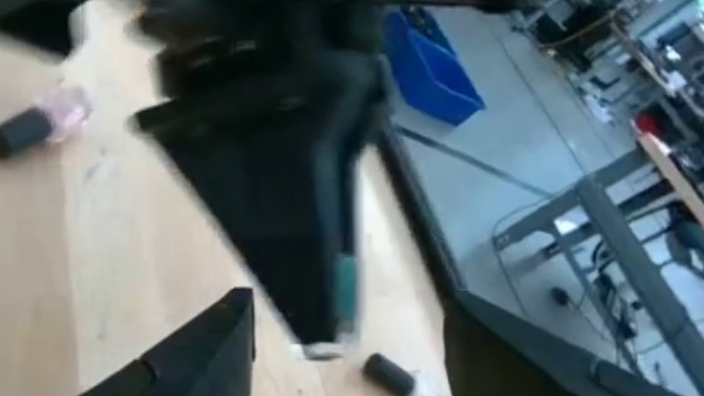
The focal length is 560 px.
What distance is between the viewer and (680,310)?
7.737 ft

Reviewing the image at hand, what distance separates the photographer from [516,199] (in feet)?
11.05

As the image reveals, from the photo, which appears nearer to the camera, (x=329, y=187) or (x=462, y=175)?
(x=329, y=187)

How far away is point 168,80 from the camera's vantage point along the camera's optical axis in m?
0.14

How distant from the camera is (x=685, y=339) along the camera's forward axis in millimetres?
2334

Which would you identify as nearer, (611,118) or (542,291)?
(542,291)

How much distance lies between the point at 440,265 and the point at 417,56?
2.72 m

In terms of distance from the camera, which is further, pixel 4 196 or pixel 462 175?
pixel 462 175

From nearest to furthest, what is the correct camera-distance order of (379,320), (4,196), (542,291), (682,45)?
1. (4,196)
2. (379,320)
3. (542,291)
4. (682,45)

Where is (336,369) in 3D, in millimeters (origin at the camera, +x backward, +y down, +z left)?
(-330, 102, 10)

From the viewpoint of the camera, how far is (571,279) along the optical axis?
322.6 centimetres

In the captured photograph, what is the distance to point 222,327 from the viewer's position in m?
0.08

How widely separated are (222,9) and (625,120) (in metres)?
5.66

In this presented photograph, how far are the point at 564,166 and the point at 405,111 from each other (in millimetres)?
1999

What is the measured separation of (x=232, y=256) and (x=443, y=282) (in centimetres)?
20.1

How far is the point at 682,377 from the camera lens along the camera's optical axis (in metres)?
2.56

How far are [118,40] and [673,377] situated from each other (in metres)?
2.86

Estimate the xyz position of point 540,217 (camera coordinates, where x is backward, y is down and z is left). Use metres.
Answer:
(-2.734, 0.093, -0.873)

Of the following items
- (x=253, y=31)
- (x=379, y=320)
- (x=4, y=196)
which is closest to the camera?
(x=253, y=31)

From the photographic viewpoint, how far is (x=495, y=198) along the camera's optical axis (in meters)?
3.15

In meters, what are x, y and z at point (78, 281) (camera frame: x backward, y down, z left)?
(-0.242, 0.038, 0.125)

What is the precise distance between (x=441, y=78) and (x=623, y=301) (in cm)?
152.9

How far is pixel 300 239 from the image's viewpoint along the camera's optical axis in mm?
148
